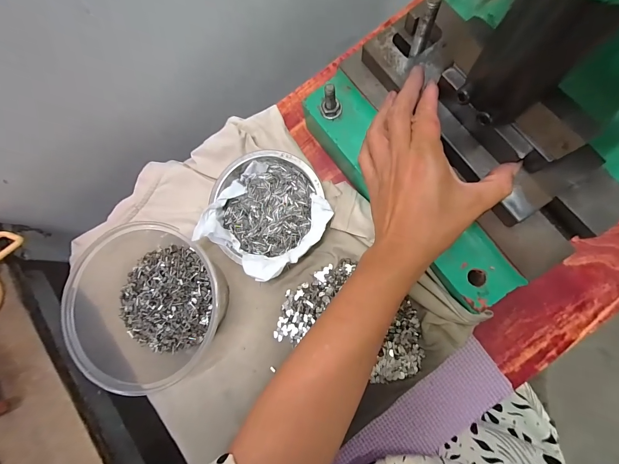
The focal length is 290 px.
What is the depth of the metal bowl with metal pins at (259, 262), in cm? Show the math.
Opposite edges: (292, 154), (227, 257)
Real size ~ 12.7 cm
Size in the image = sqrt((292 - 227)**2 + (257 - 154)**2) = 122 px
Depth = focal length * real size / size in the image = 290 * 12.7 / 122 = 30.2 cm
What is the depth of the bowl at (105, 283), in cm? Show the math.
Opposite edges: (143, 221), (143, 395)
Real size ~ 16.9 cm
Size in the image = 395 - 221 = 174 px
Depth = focal length * real size / size in the image = 290 * 16.9 / 174 = 28.2 cm
